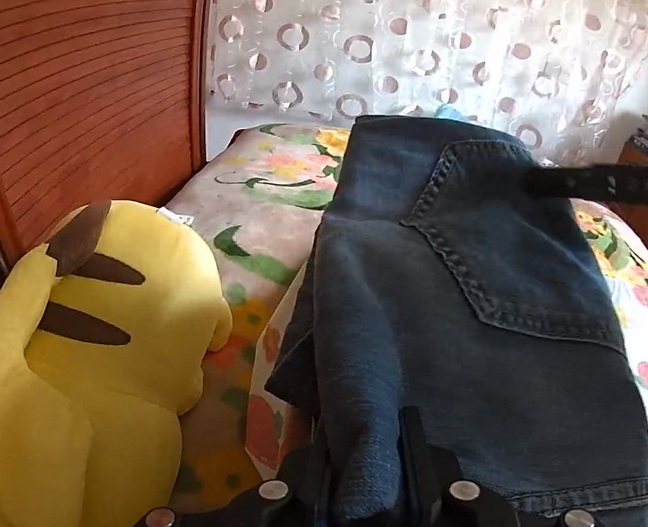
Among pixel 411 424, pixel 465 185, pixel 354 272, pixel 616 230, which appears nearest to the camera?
pixel 411 424

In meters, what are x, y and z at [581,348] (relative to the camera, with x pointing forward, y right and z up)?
(0.122, 0.102, -0.030)

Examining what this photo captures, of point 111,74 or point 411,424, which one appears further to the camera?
point 111,74

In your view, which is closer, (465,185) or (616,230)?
(465,185)

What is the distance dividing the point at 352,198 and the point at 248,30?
6.027 ft

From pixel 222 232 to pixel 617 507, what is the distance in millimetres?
618

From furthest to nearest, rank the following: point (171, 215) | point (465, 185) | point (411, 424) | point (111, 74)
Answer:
point (111, 74), point (171, 215), point (465, 185), point (411, 424)

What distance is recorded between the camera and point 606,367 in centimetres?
11.6

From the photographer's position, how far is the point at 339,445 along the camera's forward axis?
0.268 ft

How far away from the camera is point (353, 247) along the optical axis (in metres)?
0.155

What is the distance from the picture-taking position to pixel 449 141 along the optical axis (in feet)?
0.629

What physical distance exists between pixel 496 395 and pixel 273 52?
190.3 cm

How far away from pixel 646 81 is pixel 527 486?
7.668 ft

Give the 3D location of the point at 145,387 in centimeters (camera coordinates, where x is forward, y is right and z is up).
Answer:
(30.4, -16.6, -10.5)

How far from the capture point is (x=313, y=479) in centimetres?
7.3

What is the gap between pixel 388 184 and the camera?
0.606 ft

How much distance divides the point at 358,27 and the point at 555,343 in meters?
1.813

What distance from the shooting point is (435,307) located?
135 millimetres

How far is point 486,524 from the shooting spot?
5.3 cm

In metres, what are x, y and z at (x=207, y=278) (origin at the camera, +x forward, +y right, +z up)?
(0.392, -0.125, -0.012)

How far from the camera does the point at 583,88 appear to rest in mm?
1450

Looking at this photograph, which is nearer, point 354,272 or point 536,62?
point 354,272

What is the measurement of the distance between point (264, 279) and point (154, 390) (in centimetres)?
25.3
